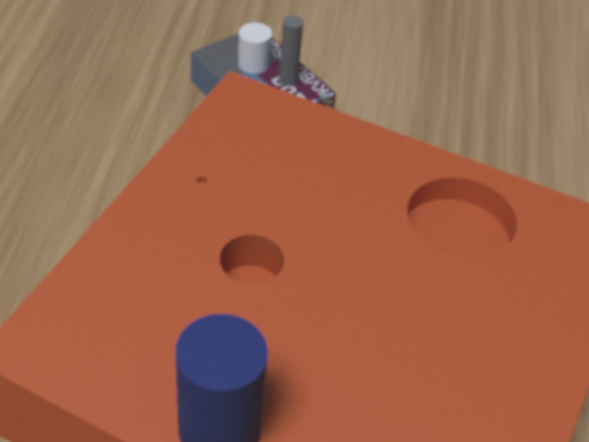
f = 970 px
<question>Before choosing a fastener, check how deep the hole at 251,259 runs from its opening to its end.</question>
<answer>about 2.0 centimetres</answer>
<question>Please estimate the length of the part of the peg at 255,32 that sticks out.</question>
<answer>about 2.1 centimetres</answer>
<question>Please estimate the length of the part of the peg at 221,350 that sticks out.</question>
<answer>about 4.8 centimetres</answer>
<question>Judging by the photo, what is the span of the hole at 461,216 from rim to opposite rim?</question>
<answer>about 4.6 centimetres</answer>
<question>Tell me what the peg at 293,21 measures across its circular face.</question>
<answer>about 1.0 centimetres</answer>
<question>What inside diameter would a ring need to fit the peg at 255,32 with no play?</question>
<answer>about 1.8 centimetres</answer>
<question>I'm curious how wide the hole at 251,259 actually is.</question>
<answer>about 2.7 centimetres</answer>
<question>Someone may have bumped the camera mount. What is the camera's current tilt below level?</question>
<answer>about 47 degrees</answer>
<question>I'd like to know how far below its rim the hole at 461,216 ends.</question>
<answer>about 1.4 centimetres</answer>
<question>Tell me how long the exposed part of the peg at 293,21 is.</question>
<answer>about 3.9 centimetres</answer>
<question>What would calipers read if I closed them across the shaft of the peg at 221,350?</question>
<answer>about 2.9 centimetres</answer>
